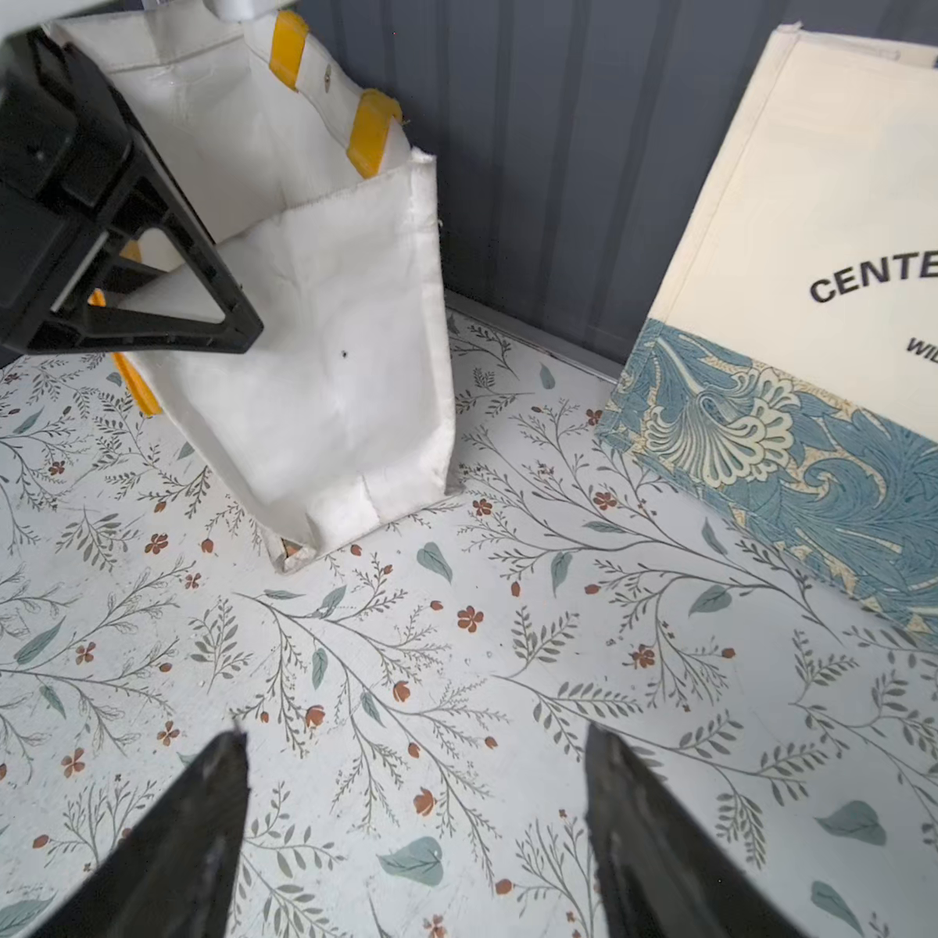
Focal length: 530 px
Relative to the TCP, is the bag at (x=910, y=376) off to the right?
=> yep
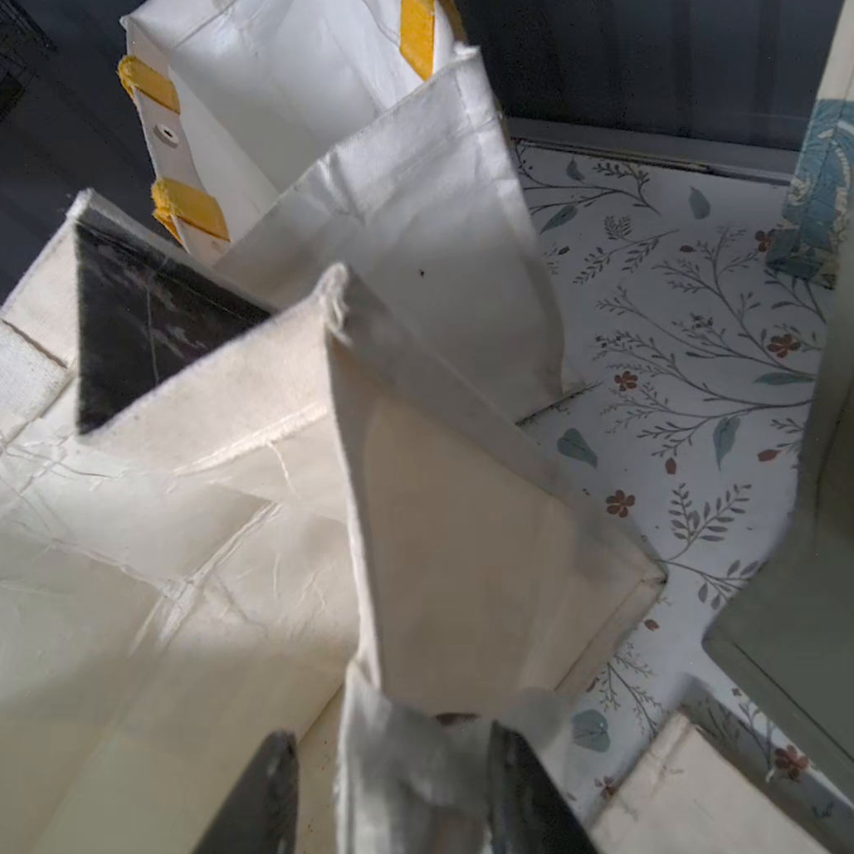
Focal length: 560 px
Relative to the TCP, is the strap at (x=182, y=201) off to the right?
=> nope
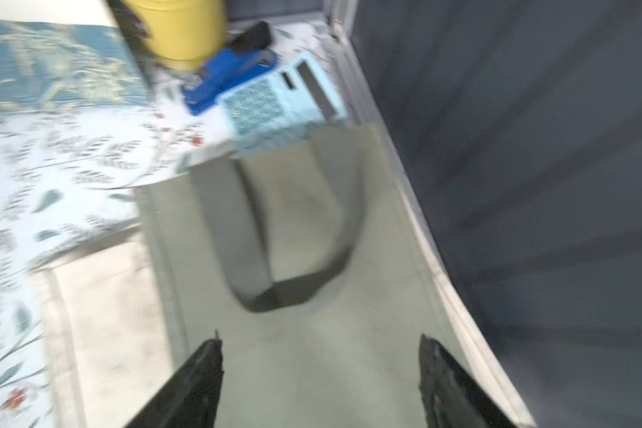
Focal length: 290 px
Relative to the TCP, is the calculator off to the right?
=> nope
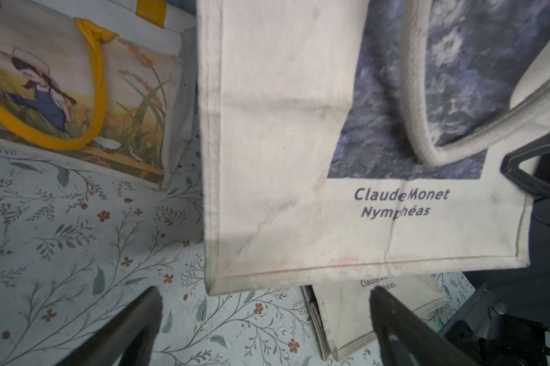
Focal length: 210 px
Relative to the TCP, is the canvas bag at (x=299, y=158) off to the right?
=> yep
